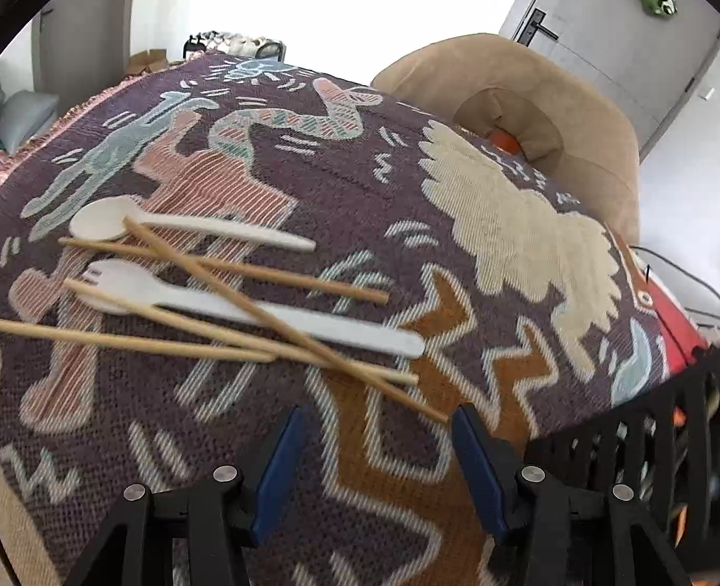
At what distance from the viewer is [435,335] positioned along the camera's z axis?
161 millimetres

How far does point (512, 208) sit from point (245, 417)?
0.269 meters

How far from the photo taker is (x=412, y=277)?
0.181m

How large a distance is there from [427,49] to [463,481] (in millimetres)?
672

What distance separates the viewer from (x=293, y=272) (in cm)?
16.3

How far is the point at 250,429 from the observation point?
114 mm

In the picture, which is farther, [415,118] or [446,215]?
[415,118]

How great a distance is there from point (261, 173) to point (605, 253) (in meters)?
0.349

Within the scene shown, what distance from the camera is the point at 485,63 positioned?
464mm

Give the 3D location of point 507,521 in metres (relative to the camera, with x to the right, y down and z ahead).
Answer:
(0.034, 0.052, 0.056)

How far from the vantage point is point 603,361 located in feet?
0.608

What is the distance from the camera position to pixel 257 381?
0.126m

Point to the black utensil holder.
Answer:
(688, 440)

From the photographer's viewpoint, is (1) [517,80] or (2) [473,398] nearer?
(2) [473,398]

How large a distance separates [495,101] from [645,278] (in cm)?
39.5

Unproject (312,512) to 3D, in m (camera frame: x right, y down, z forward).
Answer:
(-0.019, 0.081, 0.100)

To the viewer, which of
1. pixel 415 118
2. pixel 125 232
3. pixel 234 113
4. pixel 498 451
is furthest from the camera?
pixel 415 118

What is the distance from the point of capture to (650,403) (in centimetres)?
7.5
